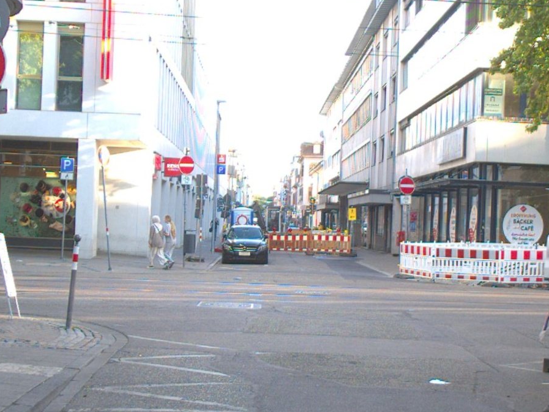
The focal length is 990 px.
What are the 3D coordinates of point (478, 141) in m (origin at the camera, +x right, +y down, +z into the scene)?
(6.93, -2.07, 33.43)

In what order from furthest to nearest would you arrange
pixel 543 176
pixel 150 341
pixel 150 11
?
pixel 543 176
pixel 150 11
pixel 150 341

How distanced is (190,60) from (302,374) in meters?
46.7

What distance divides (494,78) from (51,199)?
54.1 feet

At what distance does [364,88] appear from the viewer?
7182 centimetres

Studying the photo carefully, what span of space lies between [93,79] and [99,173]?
10.0ft

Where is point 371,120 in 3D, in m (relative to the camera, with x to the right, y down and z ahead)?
(6.42, -5.44, 65.71)

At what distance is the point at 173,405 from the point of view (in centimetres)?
839

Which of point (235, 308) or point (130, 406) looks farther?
point (235, 308)

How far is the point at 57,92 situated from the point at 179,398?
1020 inches

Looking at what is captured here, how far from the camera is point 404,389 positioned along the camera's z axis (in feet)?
30.9

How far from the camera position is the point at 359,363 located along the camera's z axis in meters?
11.1

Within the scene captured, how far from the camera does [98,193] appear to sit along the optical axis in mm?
33609

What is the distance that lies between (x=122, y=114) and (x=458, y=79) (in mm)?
12537

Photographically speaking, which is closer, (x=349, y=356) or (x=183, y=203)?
(x=349, y=356)

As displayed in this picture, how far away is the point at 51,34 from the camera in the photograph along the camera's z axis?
108ft

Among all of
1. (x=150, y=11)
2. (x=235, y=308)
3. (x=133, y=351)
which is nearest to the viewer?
(x=133, y=351)

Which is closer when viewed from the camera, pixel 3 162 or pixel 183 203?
pixel 3 162

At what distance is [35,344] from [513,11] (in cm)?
1995

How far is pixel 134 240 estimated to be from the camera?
36.4 m

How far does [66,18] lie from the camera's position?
1299 inches

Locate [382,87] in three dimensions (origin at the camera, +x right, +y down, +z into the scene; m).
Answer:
(6.66, -6.92, 60.93)

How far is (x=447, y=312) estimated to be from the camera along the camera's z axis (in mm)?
18697
